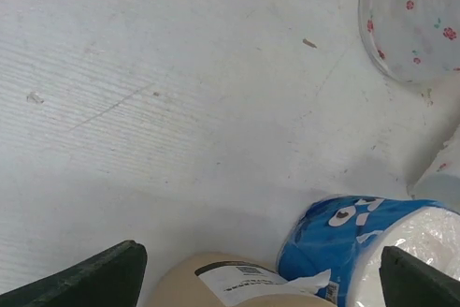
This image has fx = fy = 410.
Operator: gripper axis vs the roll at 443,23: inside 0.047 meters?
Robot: no
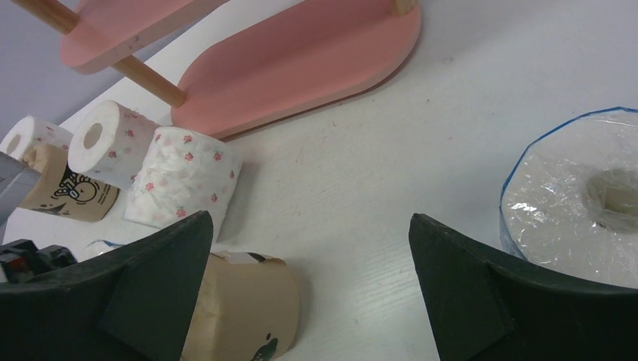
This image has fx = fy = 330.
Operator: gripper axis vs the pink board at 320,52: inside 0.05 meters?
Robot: no
